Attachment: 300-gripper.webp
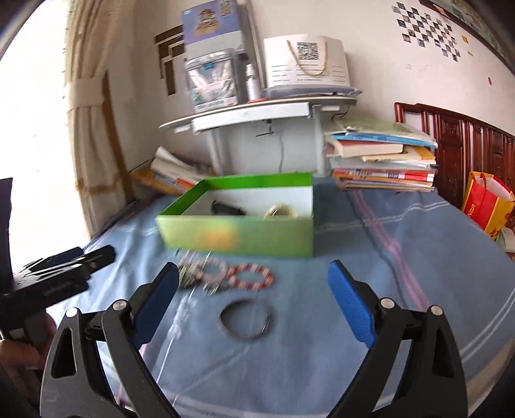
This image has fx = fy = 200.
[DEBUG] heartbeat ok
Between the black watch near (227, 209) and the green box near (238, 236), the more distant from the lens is the black watch.
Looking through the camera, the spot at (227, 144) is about 68.8cm away.
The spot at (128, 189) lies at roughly 58.0cm from the camera.
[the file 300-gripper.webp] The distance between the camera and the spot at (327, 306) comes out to 20.8cm.
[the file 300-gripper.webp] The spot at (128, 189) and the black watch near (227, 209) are 40.1cm apart.
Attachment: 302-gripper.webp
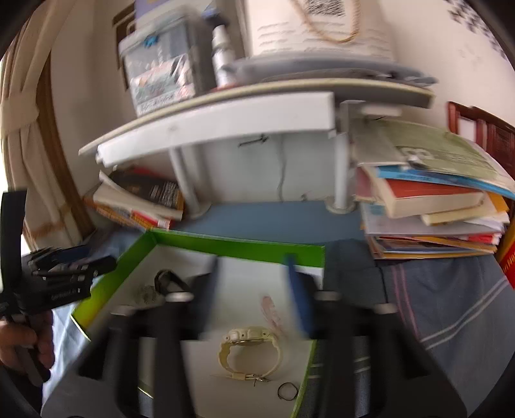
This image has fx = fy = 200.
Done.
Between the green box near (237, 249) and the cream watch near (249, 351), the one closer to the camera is the cream watch.
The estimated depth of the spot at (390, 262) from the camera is 23.2cm.
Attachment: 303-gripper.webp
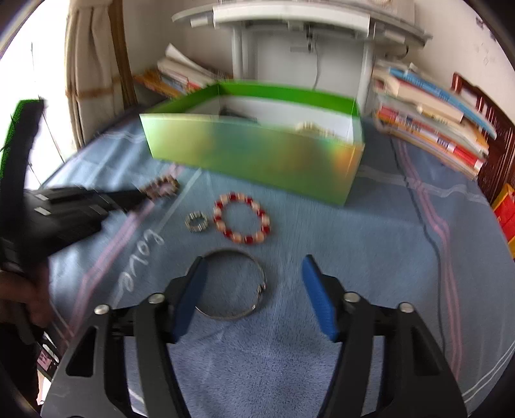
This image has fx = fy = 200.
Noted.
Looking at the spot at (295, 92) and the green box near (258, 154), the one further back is the spot at (295, 92).
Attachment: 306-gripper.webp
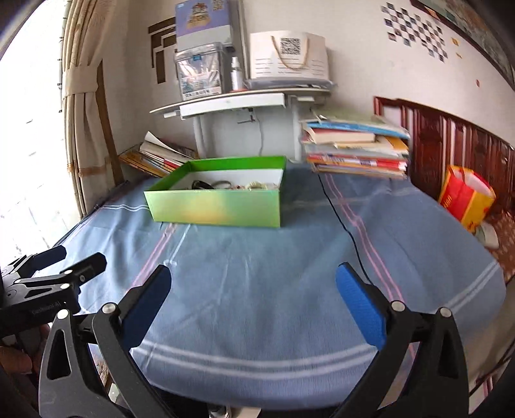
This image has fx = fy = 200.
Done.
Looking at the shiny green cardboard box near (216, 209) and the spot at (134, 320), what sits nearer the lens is the spot at (134, 320).
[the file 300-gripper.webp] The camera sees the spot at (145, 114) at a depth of 65.0cm.
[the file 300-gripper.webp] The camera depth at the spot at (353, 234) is 31.9cm.
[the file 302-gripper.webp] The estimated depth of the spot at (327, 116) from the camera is 11.8cm.
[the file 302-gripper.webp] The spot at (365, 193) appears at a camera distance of 24.2cm.
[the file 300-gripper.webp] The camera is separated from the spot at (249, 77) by 46.4cm.
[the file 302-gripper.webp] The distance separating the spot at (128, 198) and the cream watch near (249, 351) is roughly 38.9cm.
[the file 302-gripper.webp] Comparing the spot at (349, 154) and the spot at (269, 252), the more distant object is the spot at (349, 154).
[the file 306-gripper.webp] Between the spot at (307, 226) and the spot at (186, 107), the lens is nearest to the spot at (307, 226).
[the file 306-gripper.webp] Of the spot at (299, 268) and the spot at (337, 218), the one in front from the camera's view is the spot at (299, 268).
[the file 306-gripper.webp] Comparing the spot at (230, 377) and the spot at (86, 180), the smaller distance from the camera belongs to the spot at (230, 377).
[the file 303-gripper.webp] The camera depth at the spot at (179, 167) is 25.4cm.
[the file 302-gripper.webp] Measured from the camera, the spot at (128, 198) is 37.9cm away.
